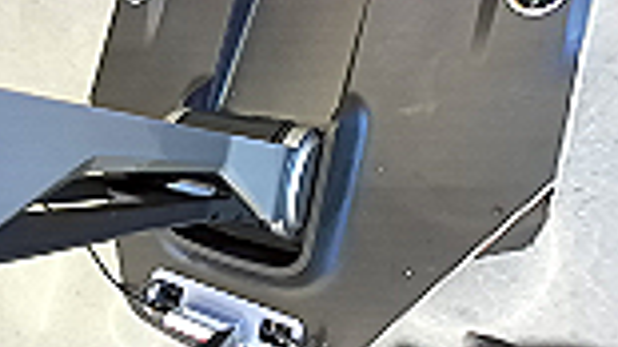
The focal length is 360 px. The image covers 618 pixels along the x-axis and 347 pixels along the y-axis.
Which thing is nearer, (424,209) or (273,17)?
(424,209)

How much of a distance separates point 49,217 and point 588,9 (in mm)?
478

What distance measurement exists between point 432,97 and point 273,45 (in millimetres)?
240

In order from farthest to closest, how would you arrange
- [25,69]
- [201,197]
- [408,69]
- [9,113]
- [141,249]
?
[25,69] > [141,249] > [408,69] > [201,197] > [9,113]

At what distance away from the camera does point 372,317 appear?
37.9cm

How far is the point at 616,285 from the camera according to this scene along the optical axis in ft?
1.873

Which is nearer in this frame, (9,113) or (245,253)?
(9,113)

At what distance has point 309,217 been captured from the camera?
1.261ft

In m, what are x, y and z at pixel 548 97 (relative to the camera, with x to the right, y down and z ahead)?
(0.237, -0.075, 0.361)

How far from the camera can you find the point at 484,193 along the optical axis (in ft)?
1.201

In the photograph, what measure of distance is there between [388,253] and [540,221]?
0.152 m

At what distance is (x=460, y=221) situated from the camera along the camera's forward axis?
368 mm

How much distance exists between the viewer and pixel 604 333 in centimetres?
57.5

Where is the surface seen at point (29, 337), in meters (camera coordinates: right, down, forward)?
(-0.840, 0.494, 1.062)

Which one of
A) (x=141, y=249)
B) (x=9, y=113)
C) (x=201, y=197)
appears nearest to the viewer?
(x=9, y=113)

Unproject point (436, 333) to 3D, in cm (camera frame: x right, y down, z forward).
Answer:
(23.1, 29.0, 65.5)

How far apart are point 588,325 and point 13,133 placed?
0.762 metres

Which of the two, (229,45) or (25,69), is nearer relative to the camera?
(229,45)

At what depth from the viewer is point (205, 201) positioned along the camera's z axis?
0.943 feet

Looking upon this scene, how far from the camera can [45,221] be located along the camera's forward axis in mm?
171

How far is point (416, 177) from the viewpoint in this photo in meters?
0.385

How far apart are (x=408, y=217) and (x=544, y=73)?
197 mm

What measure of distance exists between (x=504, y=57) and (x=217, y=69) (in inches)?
13.93
